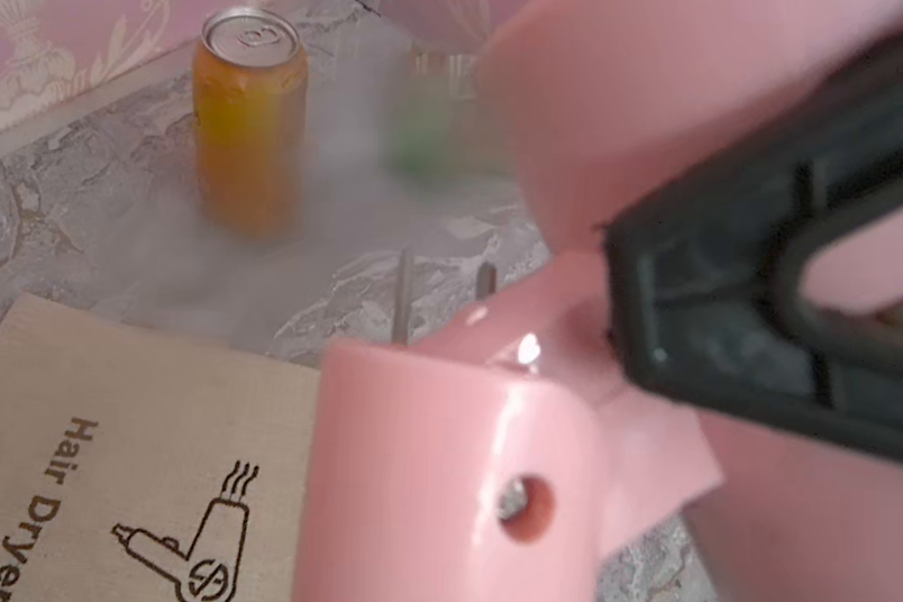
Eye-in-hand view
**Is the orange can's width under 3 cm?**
Nope

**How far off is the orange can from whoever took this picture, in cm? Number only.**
40

